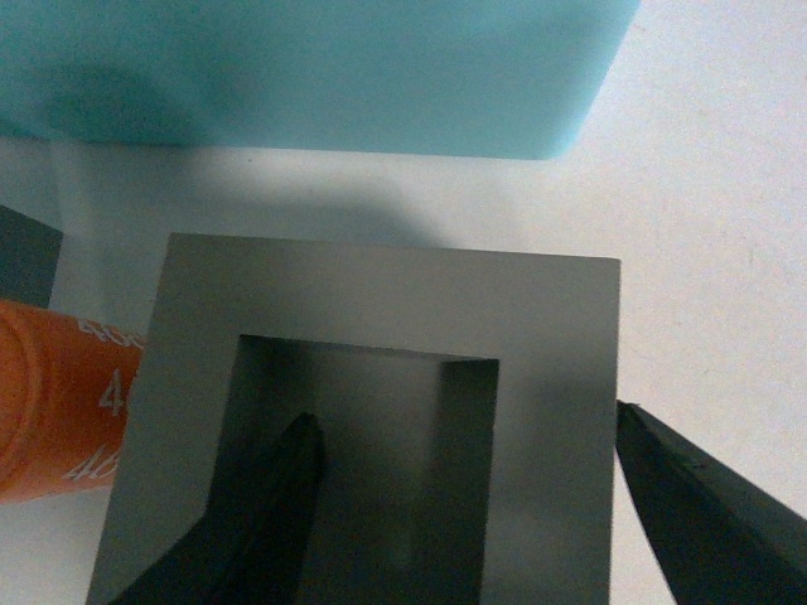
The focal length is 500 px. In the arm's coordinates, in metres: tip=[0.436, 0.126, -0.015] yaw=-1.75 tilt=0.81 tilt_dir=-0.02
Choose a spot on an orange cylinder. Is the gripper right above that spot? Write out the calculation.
Orange cylinder: at (68, 368)
Going straight down, the gripper lands at: (443, 421)
Error right in the image ≈ -0.083 m
Error up in the image ≈ 0.010 m
Image right, in the arm's axes = (cos(yaw), sin(yaw)) = (cos(-1.75), sin(-1.75)) = (-0.178, -0.984)
Image up, in the arm's axes = (-sin(yaw), cos(yaw)) = (0.984, -0.178)
Move = error right · image right + error up · image up = -0.083 · (-0.178, -0.984) + 0.010 · (0.984, -0.178) = (0.025, 0.080) m
Goal = tip + move = (0.436, 0.126) + (0.025, 0.080) = (0.461, 0.206) m
Distance to move = √(0.025² + 0.080²) = 0.084 m
Lined up (within 0.02 m)? 0.084 ≥ 0.02, so no
